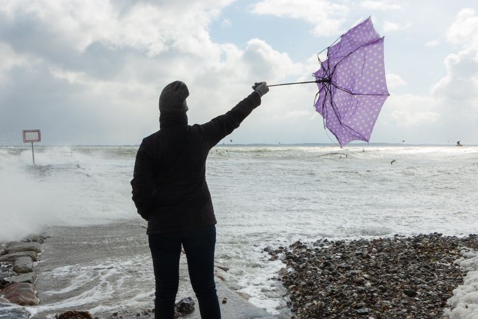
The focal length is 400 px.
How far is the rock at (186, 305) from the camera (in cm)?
466.4
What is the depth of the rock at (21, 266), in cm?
650.8
